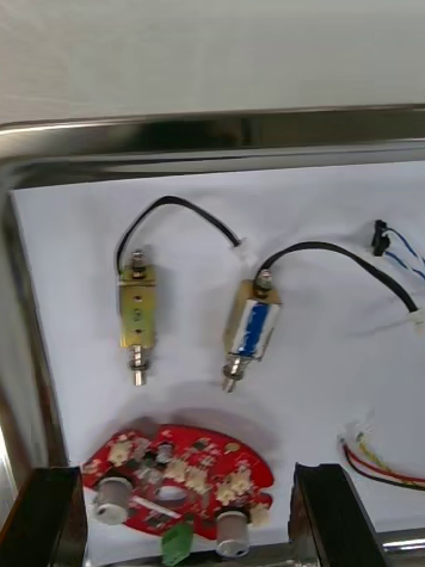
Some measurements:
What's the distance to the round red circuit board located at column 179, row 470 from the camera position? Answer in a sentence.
I'd say 215 millimetres.
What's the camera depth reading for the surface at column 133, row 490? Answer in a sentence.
The camera is 228 millimetres from the surface at column 133, row 490.
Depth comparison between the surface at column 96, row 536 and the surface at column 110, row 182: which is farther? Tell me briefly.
Farther: the surface at column 96, row 536
